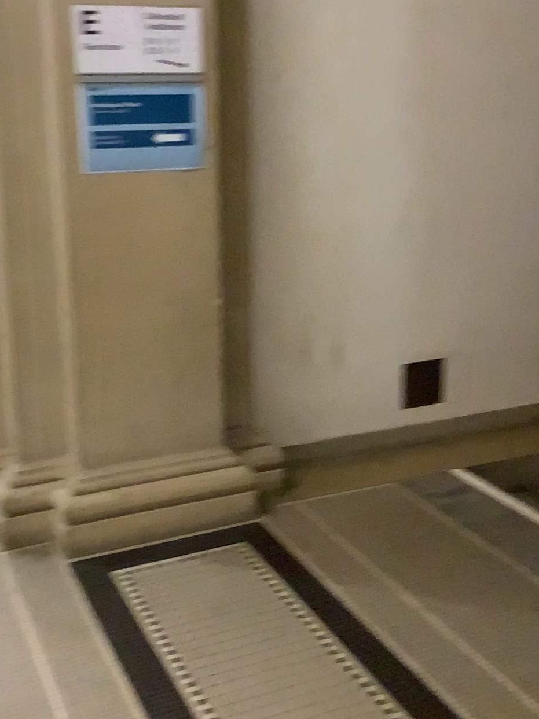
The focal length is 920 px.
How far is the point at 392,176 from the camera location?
380 centimetres

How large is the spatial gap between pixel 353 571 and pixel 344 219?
4.69 feet

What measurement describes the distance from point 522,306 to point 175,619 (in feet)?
7.50

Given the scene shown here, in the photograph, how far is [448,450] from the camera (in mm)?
4193

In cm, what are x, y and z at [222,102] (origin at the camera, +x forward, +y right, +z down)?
(329, -17, -93)

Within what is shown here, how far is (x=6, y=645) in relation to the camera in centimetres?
266

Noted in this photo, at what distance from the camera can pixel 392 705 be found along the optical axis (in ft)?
7.94

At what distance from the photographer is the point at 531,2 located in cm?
389

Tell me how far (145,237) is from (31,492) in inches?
39.3

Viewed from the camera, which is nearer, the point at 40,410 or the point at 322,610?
the point at 322,610

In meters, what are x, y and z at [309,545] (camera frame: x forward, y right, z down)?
(3.26, 0.14, 0.65)

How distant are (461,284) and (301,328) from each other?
81 centimetres

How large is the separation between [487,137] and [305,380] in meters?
1.30

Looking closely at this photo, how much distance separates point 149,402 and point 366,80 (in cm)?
154

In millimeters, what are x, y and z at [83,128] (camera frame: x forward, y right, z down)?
(2917, -596, -742)

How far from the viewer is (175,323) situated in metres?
3.24

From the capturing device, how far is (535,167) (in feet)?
13.4

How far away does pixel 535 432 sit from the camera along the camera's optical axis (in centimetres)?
440

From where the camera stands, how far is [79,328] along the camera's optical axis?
3.09 meters
